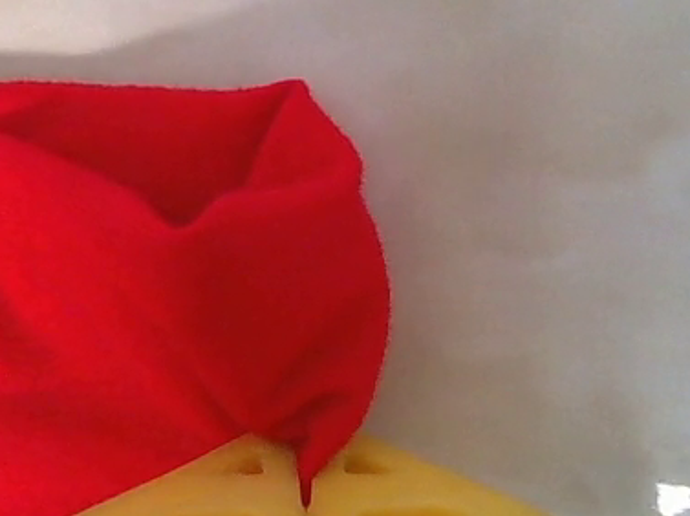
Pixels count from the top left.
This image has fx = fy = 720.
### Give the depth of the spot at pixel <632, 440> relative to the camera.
3.7 inches.

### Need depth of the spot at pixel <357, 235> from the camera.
3.5 inches.

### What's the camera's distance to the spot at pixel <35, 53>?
3.7 inches.

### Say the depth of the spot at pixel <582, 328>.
3.6 inches.

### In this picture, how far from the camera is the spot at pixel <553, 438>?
3.8 inches.

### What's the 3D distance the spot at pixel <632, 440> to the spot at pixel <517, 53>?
2.0 inches.

